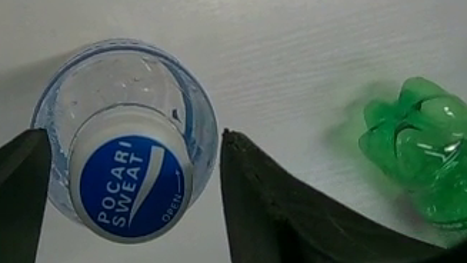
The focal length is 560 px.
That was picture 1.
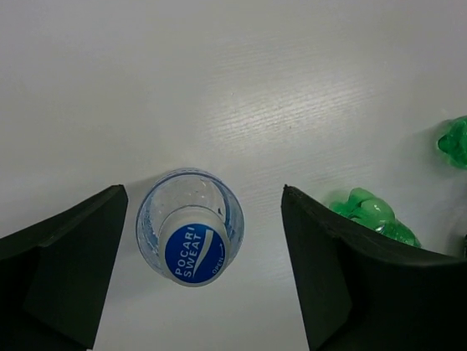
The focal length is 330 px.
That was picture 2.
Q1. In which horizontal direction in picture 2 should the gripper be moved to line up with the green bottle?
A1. right

